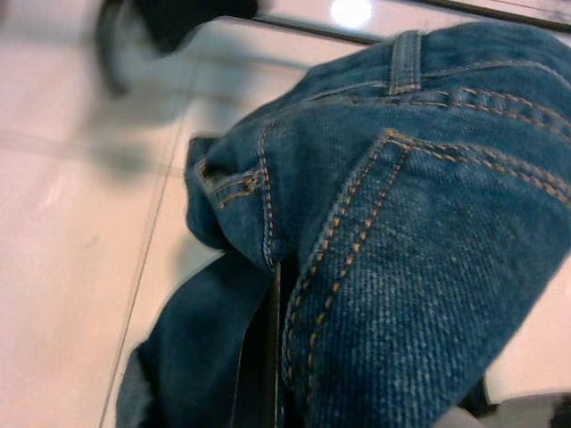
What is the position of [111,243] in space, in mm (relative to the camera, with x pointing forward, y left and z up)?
(680, 334, -57)

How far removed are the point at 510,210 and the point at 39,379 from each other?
80.1 cm

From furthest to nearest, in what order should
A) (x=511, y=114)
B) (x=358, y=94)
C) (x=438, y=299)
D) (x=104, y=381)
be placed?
(x=104, y=381) → (x=358, y=94) → (x=511, y=114) → (x=438, y=299)

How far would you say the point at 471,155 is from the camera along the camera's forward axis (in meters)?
0.082

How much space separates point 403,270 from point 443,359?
17mm

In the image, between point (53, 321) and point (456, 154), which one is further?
point (53, 321)

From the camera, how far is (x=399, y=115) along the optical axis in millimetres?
106

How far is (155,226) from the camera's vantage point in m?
0.686

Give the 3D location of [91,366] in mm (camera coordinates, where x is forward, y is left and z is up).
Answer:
(644, 352, -272)

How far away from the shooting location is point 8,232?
26.72 inches

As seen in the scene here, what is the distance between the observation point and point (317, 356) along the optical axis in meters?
0.065

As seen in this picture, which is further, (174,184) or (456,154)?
(174,184)

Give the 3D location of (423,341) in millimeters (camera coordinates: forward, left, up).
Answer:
(63, -23, -22)

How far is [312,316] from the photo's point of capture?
67 mm

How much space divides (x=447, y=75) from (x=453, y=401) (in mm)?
106

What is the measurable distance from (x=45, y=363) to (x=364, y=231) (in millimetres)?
774

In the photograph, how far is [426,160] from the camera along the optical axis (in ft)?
0.270

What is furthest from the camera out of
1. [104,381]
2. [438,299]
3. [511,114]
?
[104,381]

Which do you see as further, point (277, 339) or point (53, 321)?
point (53, 321)

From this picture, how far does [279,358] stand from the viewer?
66mm

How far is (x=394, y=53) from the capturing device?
14.6 cm

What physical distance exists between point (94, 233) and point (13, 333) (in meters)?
0.225
